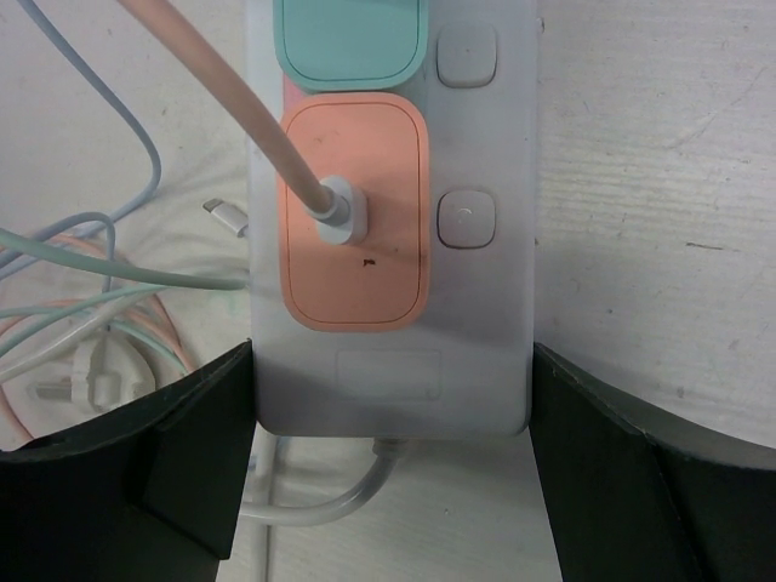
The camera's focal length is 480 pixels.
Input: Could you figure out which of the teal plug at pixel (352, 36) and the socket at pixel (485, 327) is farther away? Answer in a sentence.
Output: For the teal plug at pixel (352, 36) versus the socket at pixel (485, 327), the deeper object is the socket.
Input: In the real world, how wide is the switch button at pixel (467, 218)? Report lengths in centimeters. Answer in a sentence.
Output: The real width of the switch button at pixel (467, 218) is roughly 1.5 centimeters.
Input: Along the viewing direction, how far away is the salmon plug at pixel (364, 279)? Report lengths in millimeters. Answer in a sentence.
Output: The salmon plug at pixel (364, 279) lies at roughly 111 millimeters from the camera.
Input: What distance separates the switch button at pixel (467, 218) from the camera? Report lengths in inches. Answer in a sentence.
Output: The camera sees the switch button at pixel (467, 218) at a depth of 4.8 inches.
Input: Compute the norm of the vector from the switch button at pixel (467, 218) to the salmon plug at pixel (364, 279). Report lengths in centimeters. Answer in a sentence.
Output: Measured in 3D, the distance from the switch button at pixel (467, 218) to the salmon plug at pixel (364, 279) is 3.3 centimeters.
